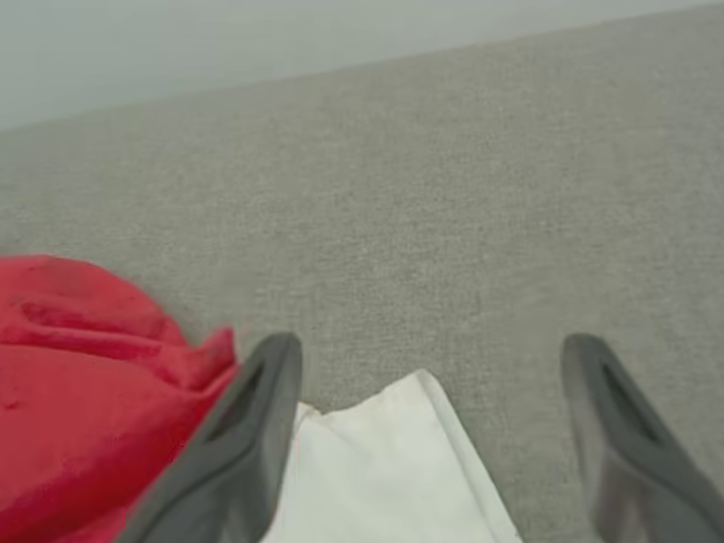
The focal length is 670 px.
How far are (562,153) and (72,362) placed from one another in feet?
0.722

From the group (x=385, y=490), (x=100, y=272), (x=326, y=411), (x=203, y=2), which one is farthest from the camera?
(x=203, y=2)

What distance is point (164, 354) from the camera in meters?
0.235

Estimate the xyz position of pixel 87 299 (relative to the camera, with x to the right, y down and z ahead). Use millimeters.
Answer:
(-106, 11, 264)

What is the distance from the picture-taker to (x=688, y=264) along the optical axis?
9.33 inches

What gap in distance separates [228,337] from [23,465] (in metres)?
0.073

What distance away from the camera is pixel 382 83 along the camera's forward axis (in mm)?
400

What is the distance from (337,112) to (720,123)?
20.1cm

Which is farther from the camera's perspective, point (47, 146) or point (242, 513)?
point (47, 146)

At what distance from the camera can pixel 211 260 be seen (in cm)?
30.2

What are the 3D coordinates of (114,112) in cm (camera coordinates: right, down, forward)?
(-16.7, -10.8, 46.9)

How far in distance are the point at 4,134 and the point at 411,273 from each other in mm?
367

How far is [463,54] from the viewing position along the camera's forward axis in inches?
16.10

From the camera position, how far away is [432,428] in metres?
0.211

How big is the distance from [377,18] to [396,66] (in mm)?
177

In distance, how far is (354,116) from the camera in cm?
37.3

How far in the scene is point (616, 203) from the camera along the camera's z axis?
26.8 cm

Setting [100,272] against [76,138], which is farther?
[76,138]

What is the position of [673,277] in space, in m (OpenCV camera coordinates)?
(0.115, 0.002, 0.234)

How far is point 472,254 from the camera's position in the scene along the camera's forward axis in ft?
0.866

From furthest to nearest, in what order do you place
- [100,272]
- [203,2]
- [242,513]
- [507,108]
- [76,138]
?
1. [203,2]
2. [76,138]
3. [507,108]
4. [100,272]
5. [242,513]

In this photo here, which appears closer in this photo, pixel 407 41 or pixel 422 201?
pixel 422 201

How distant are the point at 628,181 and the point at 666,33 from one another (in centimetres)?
15.3
